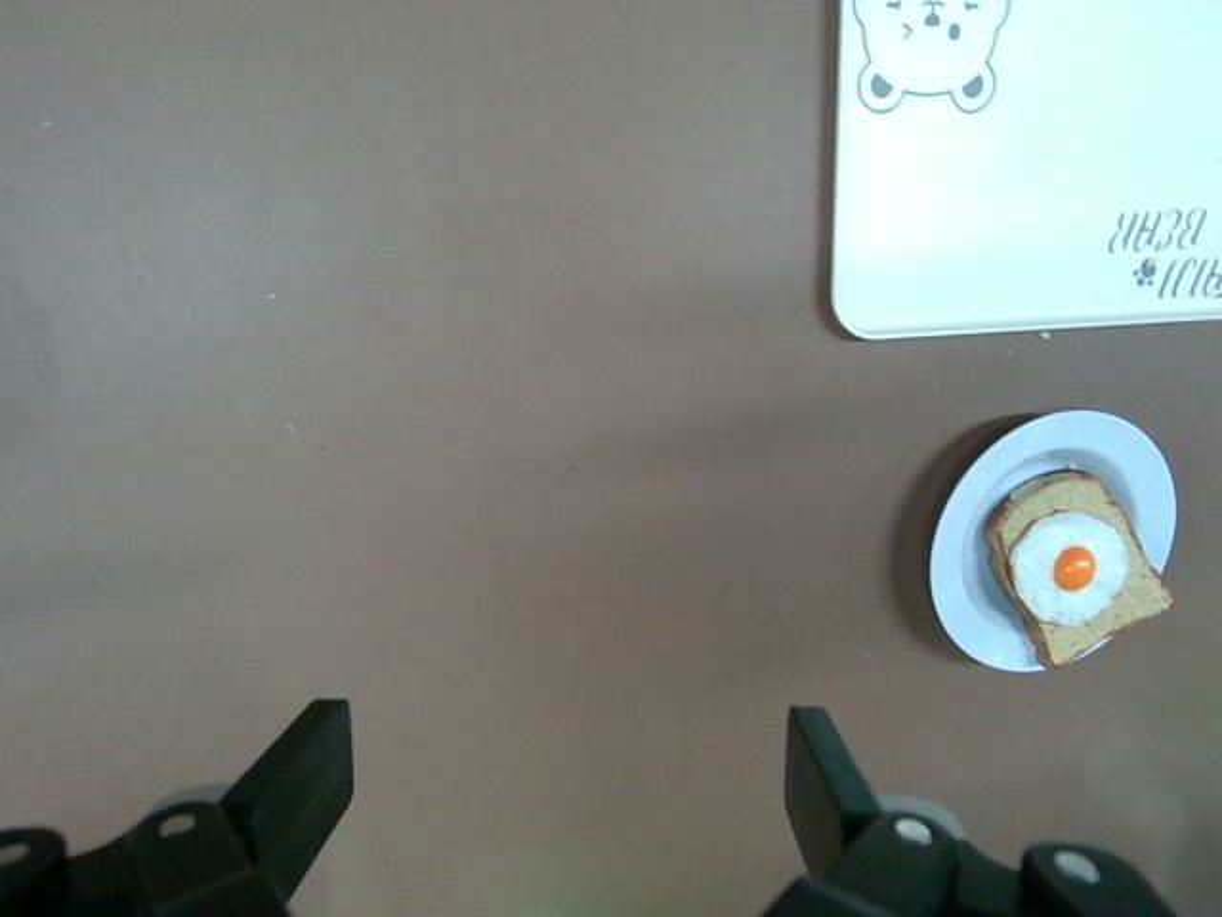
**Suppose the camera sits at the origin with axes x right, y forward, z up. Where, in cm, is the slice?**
(35.7, 58.3, -11.9)

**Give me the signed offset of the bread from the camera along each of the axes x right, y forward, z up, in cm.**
(35.1, 57.8, -2.0)

